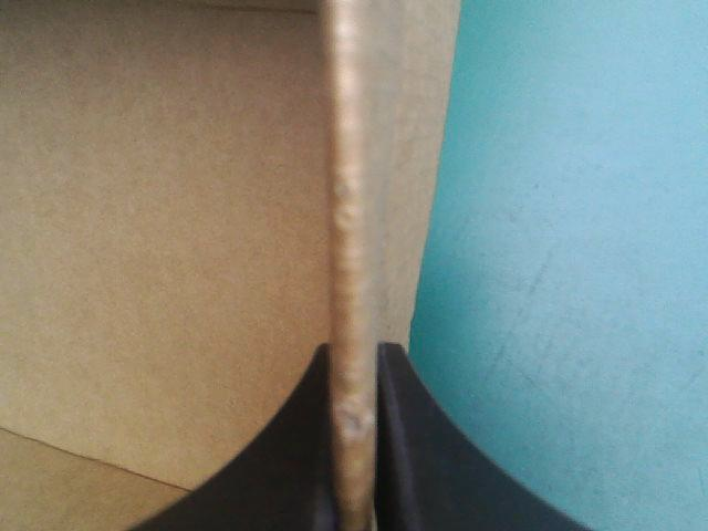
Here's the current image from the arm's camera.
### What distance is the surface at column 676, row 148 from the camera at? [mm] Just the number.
282

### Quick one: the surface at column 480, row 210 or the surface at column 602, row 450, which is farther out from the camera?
surface at column 480, row 210

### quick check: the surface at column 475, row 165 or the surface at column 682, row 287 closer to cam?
surface at column 682, row 287

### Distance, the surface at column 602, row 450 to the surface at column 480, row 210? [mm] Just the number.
130

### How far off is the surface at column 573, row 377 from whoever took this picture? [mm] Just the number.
266

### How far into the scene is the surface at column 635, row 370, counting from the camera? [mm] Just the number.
261

